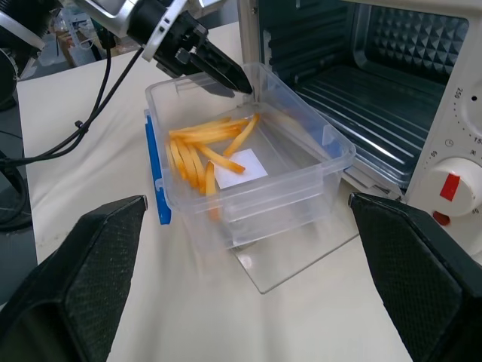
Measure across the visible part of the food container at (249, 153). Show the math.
Actual span ≈ 14.0 cm
Edge pixels: (162, 171), (342, 135)
Apparent span = √((342 - 162)² + (171 - 135)²) = 184 px
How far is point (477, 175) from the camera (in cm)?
19.0
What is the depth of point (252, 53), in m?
0.36
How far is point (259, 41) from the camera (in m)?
0.35
